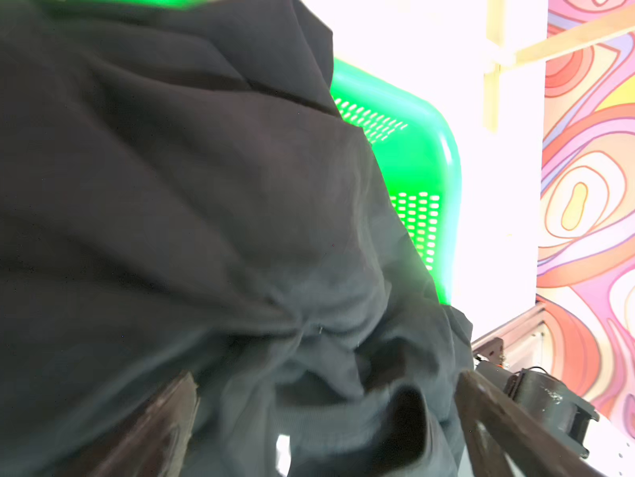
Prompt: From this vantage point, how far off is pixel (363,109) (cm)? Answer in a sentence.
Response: The camera is separated from pixel (363,109) by 20.2 cm.

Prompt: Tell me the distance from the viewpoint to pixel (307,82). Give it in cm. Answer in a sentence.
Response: The image puts pixel (307,82) at a depth of 14.4 cm.

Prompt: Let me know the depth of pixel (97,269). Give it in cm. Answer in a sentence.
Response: Relative to the camera, pixel (97,269) sits at a depth of 8.6 cm.

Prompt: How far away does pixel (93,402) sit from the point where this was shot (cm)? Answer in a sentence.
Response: The image puts pixel (93,402) at a depth of 9.2 cm.

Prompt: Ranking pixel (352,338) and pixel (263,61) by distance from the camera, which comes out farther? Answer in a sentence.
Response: Depth comparison of pixel (352,338) and pixel (263,61): the farther is pixel (352,338).

